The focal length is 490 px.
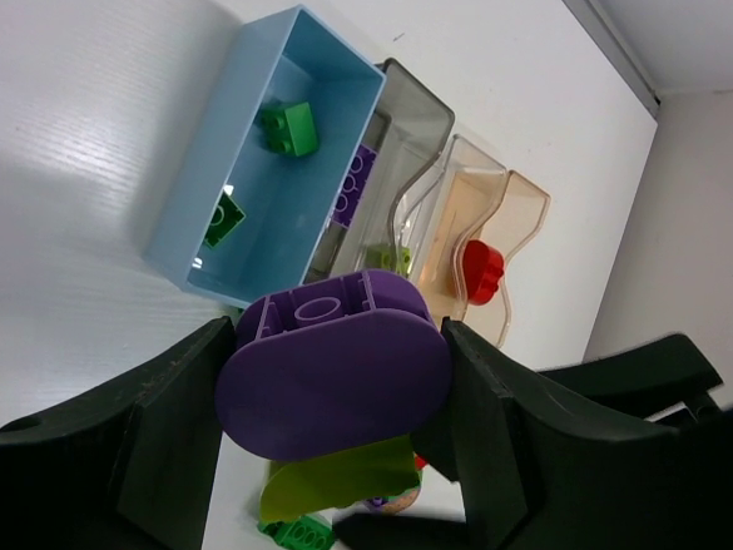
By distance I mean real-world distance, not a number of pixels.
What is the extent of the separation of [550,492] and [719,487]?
29 mm

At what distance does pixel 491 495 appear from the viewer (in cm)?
9.3

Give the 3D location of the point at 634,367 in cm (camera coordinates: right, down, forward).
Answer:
(9.6, 3.3, 17.6)

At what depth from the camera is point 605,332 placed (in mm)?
807

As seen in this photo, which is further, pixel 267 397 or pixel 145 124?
pixel 145 124

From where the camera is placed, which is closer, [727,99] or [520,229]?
[520,229]

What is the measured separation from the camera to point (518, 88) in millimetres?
518

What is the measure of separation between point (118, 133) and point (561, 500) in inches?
11.71

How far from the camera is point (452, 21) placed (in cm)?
43.4

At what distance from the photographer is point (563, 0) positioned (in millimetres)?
535

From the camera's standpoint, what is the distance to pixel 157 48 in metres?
0.283

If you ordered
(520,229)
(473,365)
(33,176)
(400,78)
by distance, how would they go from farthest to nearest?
(520,229) → (400,78) → (33,176) → (473,365)

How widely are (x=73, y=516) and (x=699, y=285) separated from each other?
847 mm

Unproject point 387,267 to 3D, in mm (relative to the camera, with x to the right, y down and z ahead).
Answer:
(18, -7, 420)

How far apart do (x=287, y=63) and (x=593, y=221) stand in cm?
53.2

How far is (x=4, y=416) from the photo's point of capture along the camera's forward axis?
0.908 ft

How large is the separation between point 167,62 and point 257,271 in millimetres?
141

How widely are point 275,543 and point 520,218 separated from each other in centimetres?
39.1

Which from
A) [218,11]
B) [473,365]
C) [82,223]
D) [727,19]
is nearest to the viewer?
[473,365]

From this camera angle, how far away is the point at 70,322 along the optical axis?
0.287 metres

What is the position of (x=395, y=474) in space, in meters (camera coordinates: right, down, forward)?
(0.008, 0.056, 0.139)

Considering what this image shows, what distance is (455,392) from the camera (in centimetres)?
12.5

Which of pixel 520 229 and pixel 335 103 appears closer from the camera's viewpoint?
pixel 335 103
